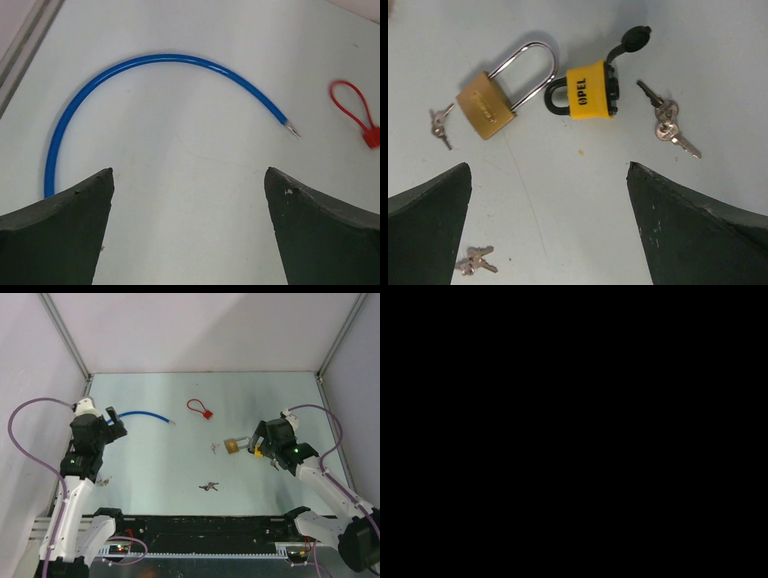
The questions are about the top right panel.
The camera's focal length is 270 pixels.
From fingertips to the yellow padlock at [588, 91], what's the distance? Report lengths in millimetres. Looks like 93mm.
Align with the brass padlock at [484, 107]: left or right? My answer: left.
Approach-axis distance from fingertips to the brass padlock at [484, 107], please. Report lengths in millimetres. Around 111mm forward.
